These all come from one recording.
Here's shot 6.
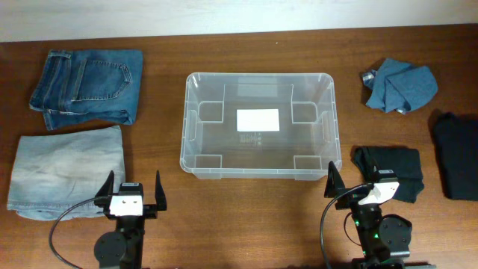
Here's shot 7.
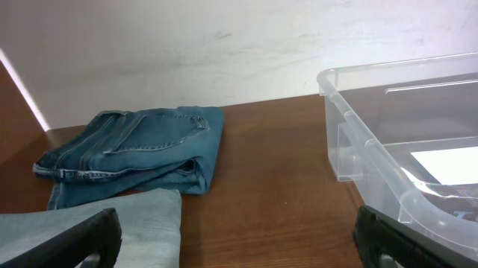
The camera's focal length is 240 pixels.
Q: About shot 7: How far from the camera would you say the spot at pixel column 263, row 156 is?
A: 41.7 centimeters
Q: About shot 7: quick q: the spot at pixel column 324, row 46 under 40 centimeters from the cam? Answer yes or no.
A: No
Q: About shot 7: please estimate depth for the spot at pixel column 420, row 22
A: 53.7 centimeters
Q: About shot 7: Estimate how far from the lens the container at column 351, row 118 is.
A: 23.0 centimeters
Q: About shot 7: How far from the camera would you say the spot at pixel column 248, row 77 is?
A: 59.8 centimeters
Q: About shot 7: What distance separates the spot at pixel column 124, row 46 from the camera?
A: 55.4 centimeters
